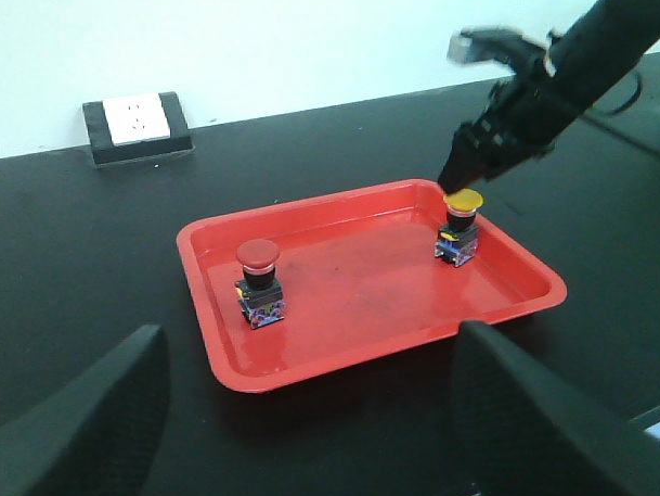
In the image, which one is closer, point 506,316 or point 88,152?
point 506,316

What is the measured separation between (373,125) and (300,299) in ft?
1.598

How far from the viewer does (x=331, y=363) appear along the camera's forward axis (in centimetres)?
42.2

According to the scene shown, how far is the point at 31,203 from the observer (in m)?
0.705

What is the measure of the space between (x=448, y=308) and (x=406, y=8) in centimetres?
67.6

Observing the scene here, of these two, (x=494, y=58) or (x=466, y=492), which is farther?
(x=494, y=58)

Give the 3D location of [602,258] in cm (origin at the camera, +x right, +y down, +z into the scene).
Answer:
(29.5, 1.1, 59.6)

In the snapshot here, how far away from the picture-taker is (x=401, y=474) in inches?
15.09

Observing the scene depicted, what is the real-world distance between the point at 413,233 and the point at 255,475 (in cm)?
34.3

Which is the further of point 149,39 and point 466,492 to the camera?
point 149,39

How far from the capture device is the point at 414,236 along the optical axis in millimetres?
630

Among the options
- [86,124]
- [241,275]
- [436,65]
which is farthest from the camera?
[436,65]

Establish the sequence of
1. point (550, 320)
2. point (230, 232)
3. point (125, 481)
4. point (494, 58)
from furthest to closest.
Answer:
1. point (230, 232)
2. point (550, 320)
3. point (494, 58)
4. point (125, 481)

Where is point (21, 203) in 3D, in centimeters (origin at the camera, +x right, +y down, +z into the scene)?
(-41.0, -5.9, 70.5)

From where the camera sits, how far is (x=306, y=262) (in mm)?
586

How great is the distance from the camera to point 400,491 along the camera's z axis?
1.224ft

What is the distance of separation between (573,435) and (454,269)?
507mm

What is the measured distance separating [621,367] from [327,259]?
0.948 feet

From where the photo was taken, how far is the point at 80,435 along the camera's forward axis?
0.077 m

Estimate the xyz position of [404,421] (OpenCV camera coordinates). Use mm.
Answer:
(57, 132, 419)

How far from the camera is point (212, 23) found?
847 millimetres

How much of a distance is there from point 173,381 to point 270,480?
0.122m

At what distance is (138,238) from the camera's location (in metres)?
0.631
